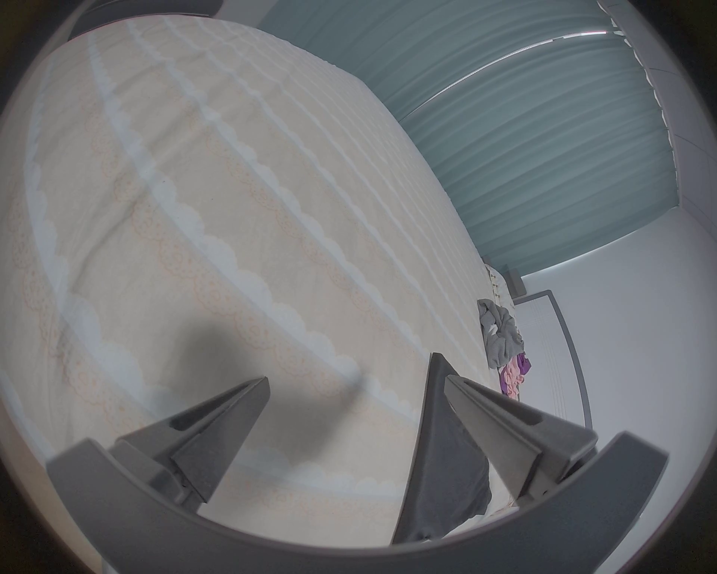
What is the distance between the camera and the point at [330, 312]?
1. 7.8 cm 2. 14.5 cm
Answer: 2. 14.5 cm
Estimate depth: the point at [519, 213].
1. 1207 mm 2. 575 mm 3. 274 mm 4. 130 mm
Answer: 1. 1207 mm
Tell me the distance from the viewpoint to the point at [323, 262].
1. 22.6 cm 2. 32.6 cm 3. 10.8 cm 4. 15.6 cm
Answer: 4. 15.6 cm
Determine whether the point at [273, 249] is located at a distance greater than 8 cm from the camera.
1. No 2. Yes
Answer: 2. Yes
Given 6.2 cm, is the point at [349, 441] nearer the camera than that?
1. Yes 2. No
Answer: 2. No
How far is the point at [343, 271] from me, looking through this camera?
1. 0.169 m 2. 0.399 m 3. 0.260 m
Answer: 1. 0.169 m
